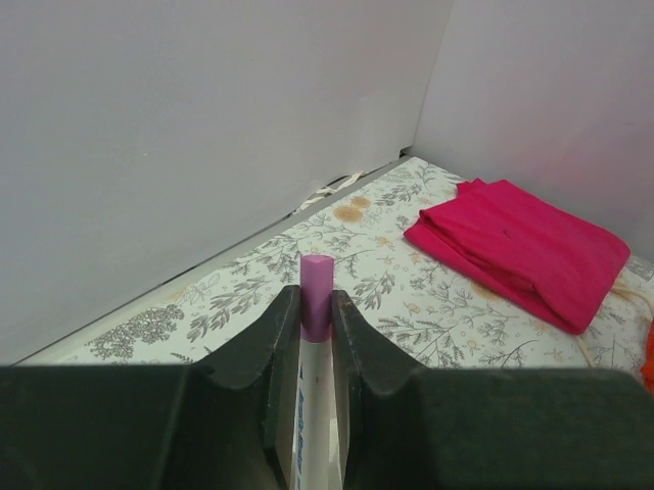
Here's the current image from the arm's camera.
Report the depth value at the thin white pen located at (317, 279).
14.0 cm

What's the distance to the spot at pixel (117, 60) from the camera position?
29.4 cm

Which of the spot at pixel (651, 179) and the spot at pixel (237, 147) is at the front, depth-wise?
the spot at pixel (237, 147)

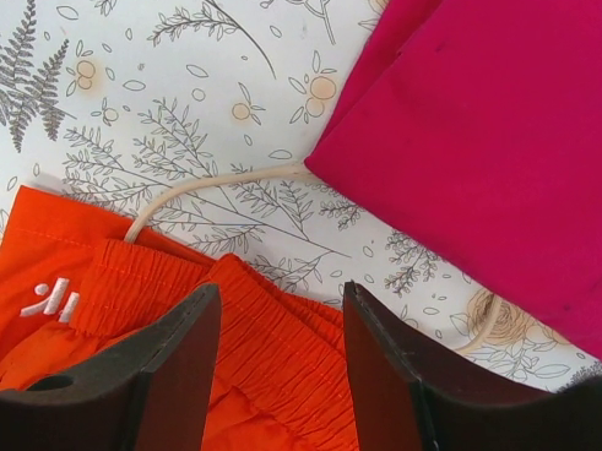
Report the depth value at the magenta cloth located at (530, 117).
22.5 cm

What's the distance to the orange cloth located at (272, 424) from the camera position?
24.2 cm

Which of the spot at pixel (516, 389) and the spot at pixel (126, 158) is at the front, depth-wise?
the spot at pixel (516, 389)

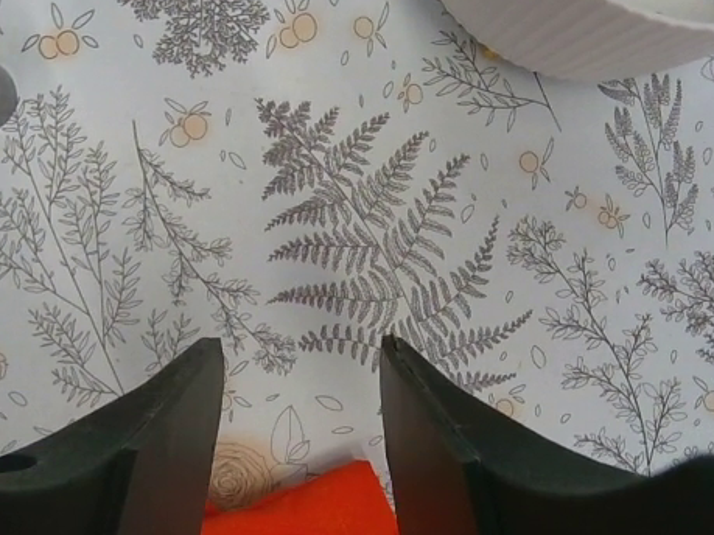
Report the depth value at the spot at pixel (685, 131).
26.9 cm

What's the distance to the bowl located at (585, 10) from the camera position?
17.3 cm

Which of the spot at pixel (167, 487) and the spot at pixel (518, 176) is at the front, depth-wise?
the spot at pixel (167, 487)

